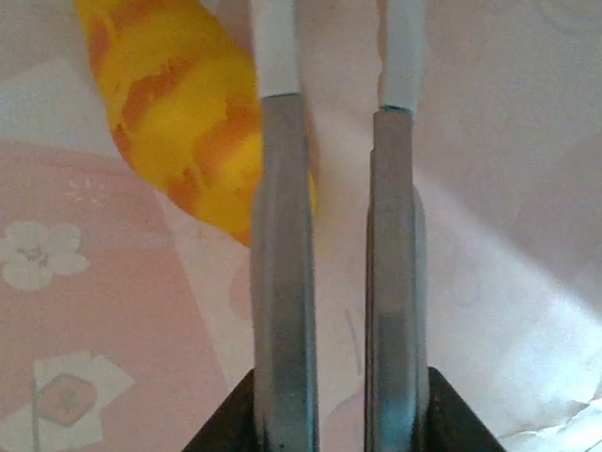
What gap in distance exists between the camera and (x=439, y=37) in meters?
0.163

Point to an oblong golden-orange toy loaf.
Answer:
[171, 92]

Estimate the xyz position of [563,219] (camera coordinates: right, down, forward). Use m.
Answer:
(0.082, -0.002, 0.145)

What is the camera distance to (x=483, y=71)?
6.10 inches

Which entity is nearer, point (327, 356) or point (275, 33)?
point (275, 33)

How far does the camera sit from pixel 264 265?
7.6cm

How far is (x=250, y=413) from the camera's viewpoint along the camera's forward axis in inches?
2.91

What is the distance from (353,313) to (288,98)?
0.418ft

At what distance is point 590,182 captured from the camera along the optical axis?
0.139 m

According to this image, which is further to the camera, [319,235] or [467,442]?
[319,235]

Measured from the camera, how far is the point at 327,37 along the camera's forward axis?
0.189m

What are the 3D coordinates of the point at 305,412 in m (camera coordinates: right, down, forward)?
(0.001, 0.028, 0.072)

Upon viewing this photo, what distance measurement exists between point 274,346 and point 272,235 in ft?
0.056

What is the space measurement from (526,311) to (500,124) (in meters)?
0.062

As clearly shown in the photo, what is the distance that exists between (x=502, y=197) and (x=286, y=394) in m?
0.113

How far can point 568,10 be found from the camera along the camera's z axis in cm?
13.9

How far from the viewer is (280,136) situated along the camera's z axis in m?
0.079

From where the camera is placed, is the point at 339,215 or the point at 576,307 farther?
the point at 339,215
